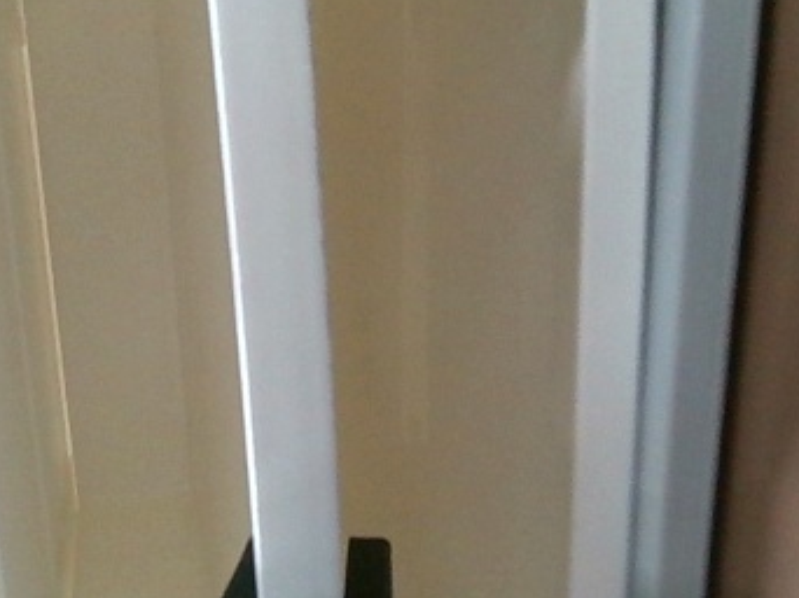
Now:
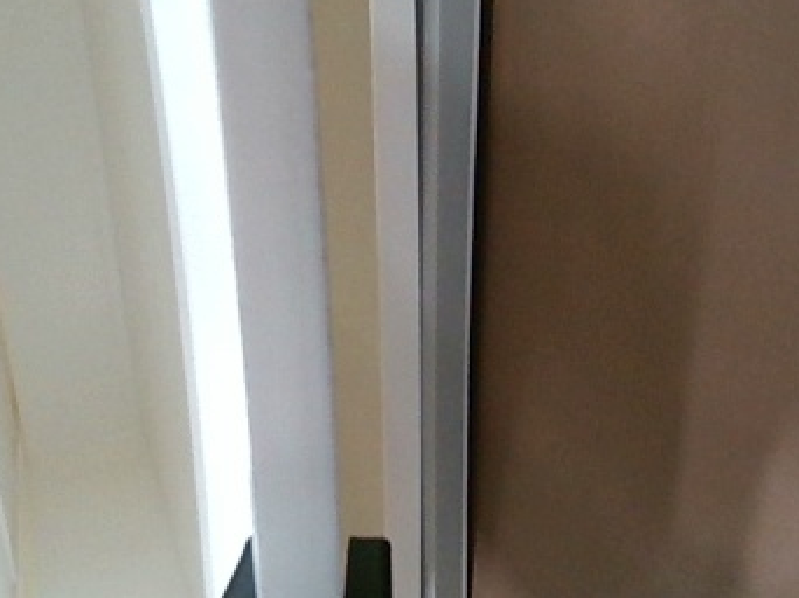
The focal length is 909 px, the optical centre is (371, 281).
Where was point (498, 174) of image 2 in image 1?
[781, 297]
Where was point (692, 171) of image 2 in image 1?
out of view
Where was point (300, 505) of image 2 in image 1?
moved
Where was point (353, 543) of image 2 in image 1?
on the gripper
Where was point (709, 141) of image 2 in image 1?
out of view
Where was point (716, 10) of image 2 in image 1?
out of view
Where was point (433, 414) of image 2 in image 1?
out of view
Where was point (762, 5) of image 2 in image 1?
out of view
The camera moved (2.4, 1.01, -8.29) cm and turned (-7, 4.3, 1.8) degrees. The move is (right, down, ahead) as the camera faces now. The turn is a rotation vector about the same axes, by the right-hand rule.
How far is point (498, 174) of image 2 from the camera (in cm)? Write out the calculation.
Same point in image 1: (781, 297)
Lens distortion: small
Corrected for the turn = (781, 297) rotated by (7, -4.3, -1.8) degrees = (702, 175)
Parallax in x = 702 - 498 = 204 px
Pixels from centre = 702 - 371 = 331 px
Depth = (focal length * move right - pixels from centre * move ahead) / parallax = (909 * 2.4 - 331 * (-8.29)) / 204 = (2181.6 - (-2743.99)) / 204 = 4925.59 / 204 = 24.1 cm
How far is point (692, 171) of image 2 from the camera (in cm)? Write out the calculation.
Same point in image 1: out of view, so can't triangulate
Estimated depth ≈ 16.5 cm
